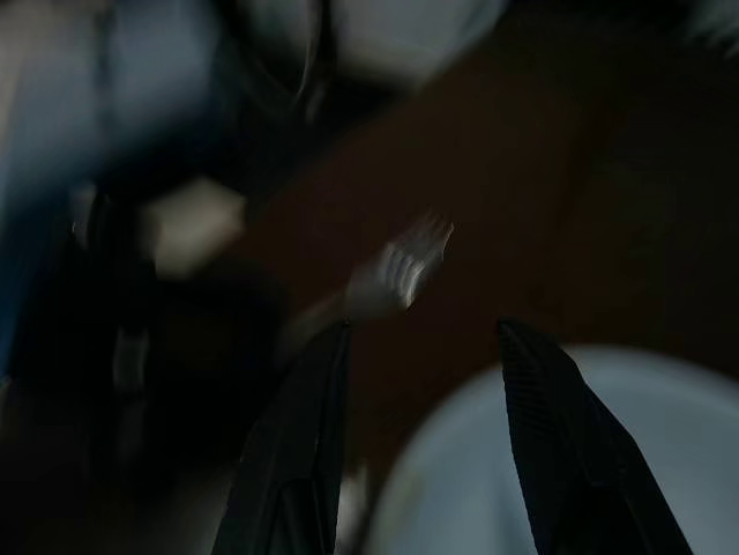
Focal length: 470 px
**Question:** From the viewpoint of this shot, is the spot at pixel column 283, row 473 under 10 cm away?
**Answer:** yes

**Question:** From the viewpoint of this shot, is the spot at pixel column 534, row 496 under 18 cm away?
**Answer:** yes

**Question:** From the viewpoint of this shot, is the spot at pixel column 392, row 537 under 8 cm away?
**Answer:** no

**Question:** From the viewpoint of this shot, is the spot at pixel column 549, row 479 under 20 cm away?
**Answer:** yes

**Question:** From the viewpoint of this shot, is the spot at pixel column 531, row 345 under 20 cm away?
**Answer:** yes

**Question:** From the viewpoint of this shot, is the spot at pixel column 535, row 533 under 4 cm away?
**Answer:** no

